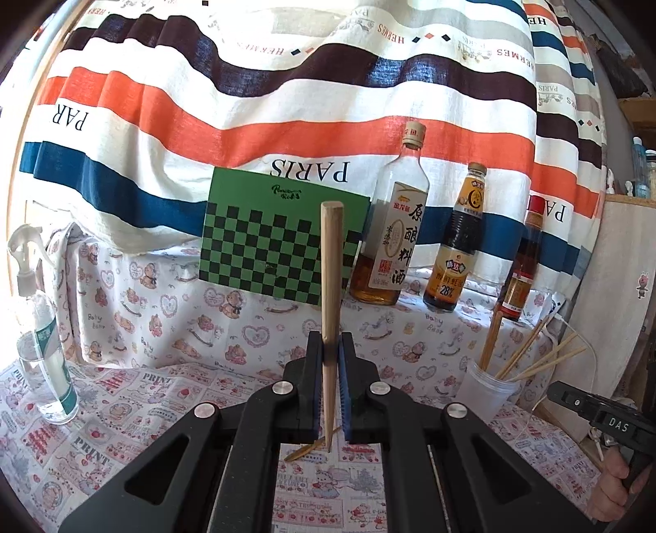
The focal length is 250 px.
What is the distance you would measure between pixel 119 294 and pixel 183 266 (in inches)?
5.35

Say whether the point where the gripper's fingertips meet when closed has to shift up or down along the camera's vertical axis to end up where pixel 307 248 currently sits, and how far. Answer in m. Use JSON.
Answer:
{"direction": "up", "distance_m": 0.062}

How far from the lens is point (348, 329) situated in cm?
32.1

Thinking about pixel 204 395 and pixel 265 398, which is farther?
pixel 204 395

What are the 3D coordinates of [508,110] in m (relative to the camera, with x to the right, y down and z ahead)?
(0.298, -0.268, 0.264)

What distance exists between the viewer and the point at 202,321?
1.008 feet

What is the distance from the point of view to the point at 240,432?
0.176ft

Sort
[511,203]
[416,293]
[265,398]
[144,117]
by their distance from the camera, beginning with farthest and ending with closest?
[416,293] > [511,203] > [144,117] > [265,398]

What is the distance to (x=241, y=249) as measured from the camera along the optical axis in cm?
26.7

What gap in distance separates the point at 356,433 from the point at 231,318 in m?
0.278

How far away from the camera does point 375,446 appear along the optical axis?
25.6cm

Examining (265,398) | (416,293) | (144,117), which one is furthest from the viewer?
(416,293)

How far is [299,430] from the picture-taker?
62 mm

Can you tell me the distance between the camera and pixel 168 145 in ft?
0.880

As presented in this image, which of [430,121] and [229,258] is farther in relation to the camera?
[430,121]

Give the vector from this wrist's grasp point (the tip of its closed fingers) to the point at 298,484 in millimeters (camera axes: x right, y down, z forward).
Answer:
(-27, 176, 54)

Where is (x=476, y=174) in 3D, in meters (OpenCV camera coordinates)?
(0.238, -0.159, 0.327)

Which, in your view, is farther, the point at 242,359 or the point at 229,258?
the point at 242,359

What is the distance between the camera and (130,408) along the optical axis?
20.8cm

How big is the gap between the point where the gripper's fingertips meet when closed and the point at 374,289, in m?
0.212

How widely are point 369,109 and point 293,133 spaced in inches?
5.09

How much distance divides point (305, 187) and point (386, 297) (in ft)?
0.603

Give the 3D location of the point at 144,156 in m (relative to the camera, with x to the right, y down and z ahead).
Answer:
(-0.244, -0.158, 0.244)

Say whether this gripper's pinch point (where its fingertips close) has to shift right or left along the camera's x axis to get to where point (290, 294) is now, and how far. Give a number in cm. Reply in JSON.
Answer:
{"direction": "left", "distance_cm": 4.1}

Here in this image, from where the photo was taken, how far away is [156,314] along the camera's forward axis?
300mm

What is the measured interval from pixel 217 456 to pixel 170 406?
0.263 m

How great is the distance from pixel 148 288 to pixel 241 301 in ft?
0.481
